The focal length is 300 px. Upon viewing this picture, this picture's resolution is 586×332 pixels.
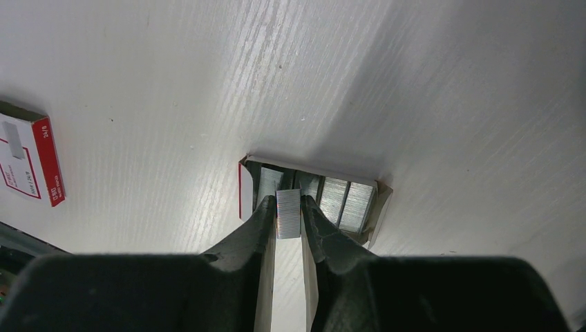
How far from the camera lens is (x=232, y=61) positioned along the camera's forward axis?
5.25 inches

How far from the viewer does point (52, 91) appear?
16.6 centimetres

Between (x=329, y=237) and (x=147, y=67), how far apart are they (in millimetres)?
120

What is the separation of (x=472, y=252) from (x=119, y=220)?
226mm

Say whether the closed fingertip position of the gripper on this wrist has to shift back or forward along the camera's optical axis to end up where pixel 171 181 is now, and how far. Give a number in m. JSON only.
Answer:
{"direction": "forward", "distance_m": 0.031}

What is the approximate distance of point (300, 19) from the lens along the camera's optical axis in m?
0.118

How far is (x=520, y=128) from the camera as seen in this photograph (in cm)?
12.1

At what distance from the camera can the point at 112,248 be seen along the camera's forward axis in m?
0.235

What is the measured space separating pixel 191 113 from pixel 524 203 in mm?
166

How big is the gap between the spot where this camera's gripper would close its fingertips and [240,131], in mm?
42

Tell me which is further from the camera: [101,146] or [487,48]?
[101,146]

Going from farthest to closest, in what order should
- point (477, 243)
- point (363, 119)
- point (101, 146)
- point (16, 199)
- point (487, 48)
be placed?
point (16, 199)
point (101, 146)
point (477, 243)
point (363, 119)
point (487, 48)

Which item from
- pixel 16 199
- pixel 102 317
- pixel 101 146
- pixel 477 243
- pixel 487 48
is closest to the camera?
pixel 102 317

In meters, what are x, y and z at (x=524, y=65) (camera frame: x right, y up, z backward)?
(0.086, 0.037, -0.109)

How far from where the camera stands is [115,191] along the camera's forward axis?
0.197 m

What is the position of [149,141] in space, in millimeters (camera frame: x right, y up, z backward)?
(-80, 14, -168)

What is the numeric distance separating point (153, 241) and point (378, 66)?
0.631 ft

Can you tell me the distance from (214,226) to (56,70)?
0.403 ft

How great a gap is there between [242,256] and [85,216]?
0.203 metres

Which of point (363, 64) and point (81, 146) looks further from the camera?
point (81, 146)

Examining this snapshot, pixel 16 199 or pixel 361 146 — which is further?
pixel 16 199

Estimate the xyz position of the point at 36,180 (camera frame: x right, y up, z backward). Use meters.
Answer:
(-0.166, -0.009, -0.193)

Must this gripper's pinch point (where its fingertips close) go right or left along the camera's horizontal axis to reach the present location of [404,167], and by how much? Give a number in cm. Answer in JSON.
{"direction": "right", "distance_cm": 5.5}

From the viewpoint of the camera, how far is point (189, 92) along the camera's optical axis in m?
0.147

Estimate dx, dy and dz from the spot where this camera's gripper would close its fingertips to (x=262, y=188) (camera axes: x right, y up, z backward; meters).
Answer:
(-0.014, 0.005, -0.009)

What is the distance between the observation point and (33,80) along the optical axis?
0.541 feet

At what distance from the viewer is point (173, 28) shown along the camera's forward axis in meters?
0.132
